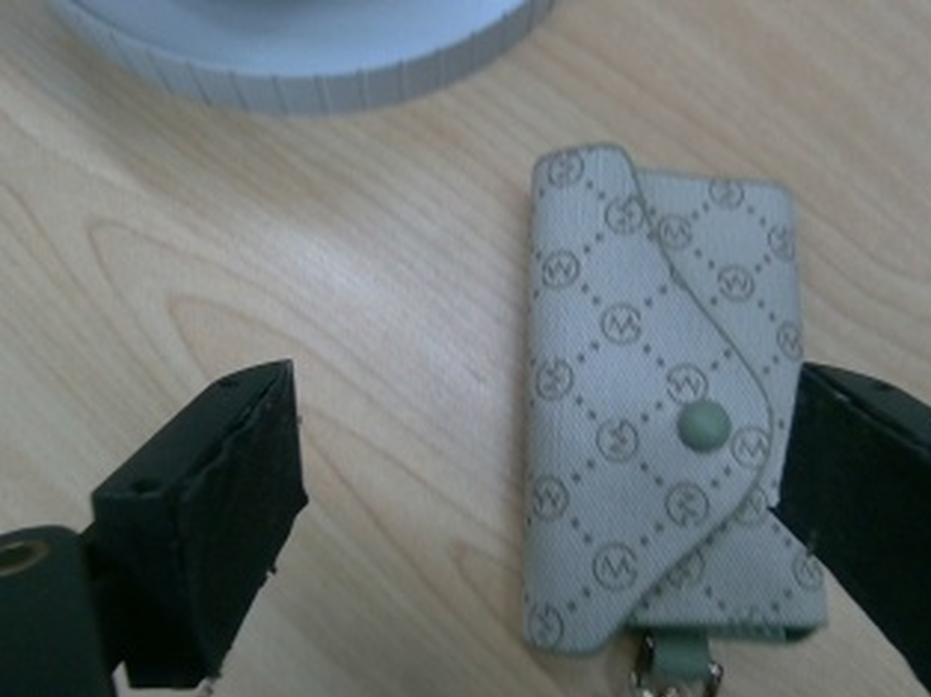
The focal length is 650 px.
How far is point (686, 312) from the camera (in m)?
0.136
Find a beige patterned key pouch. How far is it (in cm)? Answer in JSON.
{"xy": [662, 553], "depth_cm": 12.5}
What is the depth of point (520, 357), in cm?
15.8
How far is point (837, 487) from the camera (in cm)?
7.9
